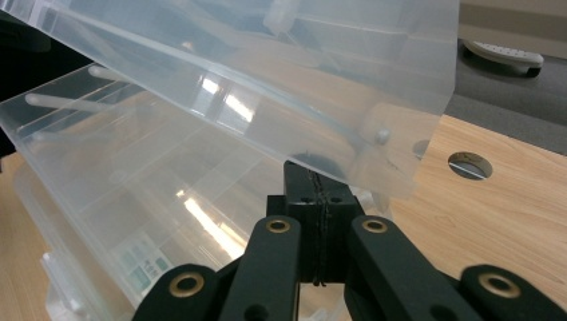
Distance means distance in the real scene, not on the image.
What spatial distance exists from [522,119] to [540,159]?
47.90 inches

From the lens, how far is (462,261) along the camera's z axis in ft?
0.924

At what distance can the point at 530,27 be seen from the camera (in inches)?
41.39

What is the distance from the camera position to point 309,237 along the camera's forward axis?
0.274 ft

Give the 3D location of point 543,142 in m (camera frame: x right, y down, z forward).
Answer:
(1.077, -0.073, 1.192)

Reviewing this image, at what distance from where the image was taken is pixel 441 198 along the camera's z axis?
0.336 metres

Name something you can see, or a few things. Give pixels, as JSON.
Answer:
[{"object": "lid", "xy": [268, 74]}]

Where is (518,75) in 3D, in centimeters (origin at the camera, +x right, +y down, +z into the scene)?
(125.5, -45.2, 153.9)

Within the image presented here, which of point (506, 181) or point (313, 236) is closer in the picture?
point (313, 236)

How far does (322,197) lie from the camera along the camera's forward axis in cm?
8.8

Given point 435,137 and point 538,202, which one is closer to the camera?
point 538,202

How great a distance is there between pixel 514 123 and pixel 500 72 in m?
0.453

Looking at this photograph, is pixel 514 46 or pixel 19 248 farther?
pixel 514 46

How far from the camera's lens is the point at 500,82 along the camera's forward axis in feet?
4.973

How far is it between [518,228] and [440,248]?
0.287 ft

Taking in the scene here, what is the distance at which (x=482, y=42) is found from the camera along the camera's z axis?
1.175 meters

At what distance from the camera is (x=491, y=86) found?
4.917 feet

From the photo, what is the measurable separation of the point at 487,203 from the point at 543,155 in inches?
4.89
